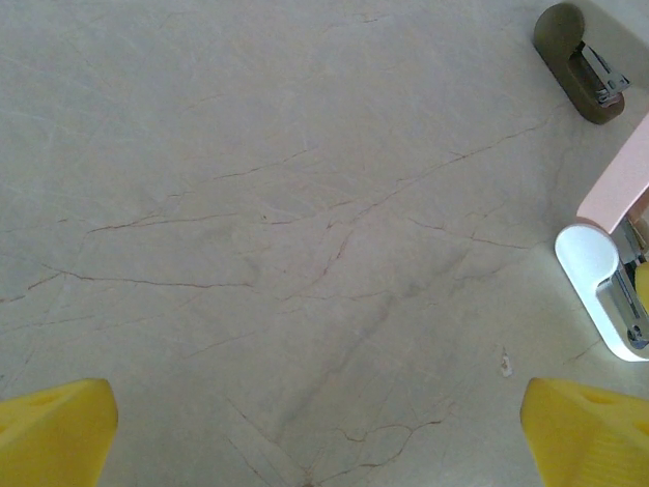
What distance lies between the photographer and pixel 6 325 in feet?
0.384

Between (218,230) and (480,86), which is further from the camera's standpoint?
(480,86)

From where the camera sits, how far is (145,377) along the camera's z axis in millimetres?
124

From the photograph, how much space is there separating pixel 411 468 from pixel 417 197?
103 millimetres

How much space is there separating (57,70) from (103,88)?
1.6 cm

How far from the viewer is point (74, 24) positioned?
15.3cm

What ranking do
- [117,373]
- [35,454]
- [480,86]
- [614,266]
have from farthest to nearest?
[480,86] → [614,266] → [117,373] → [35,454]

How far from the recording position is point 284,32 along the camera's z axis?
0.180m

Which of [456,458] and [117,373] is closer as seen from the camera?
[117,373]

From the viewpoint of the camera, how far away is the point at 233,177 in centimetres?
15.2

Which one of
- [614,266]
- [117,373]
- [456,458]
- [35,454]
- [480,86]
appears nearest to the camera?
[35,454]

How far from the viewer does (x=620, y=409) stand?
73 mm

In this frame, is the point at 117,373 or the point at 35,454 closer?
the point at 35,454

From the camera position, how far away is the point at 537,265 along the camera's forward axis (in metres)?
0.181

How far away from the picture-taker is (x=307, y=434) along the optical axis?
5.21 inches

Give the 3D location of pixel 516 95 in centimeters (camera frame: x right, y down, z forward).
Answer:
(9.9, -7.6, 21.1)

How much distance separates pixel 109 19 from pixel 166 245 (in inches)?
3.79

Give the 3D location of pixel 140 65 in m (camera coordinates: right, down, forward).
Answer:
(-0.071, -0.069, 0.155)

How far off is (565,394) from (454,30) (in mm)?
195

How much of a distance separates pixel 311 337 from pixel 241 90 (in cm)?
10.2

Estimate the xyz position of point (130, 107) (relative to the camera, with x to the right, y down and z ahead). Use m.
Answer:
(-0.072, -0.051, 0.149)

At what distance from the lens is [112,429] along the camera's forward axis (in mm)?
91

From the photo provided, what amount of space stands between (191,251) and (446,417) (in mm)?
109
